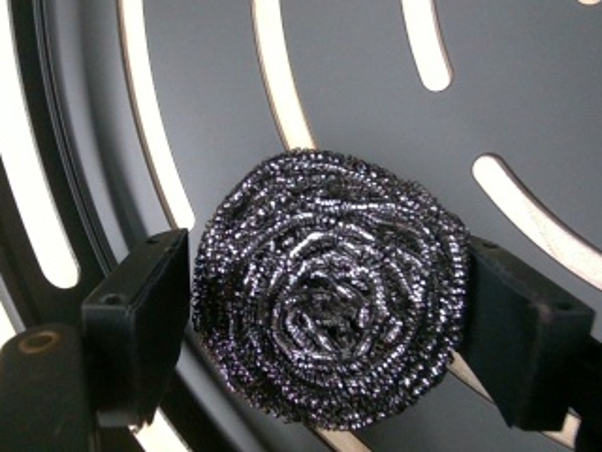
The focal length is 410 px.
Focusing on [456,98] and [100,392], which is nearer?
[100,392]

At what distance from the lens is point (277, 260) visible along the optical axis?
0.069 metres

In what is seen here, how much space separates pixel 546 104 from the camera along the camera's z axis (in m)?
0.109

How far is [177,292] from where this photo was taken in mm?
80

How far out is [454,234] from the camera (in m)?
0.073

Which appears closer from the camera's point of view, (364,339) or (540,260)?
(364,339)

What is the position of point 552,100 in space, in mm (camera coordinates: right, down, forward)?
(64, -32, 108)

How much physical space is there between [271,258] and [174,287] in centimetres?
2.3

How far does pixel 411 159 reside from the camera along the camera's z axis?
0.370 feet

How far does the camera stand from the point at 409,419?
11.7 cm

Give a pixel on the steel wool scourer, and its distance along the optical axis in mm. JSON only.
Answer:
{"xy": [332, 287], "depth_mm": 68}

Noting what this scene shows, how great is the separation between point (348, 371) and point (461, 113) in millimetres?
76

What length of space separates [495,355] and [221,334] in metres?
0.047

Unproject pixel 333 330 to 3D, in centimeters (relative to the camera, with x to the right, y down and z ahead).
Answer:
(0.5, 1.7, 6.8)

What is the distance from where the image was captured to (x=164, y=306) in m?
0.073

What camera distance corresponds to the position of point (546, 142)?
109mm

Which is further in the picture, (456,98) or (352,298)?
(456,98)

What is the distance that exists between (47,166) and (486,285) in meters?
0.125
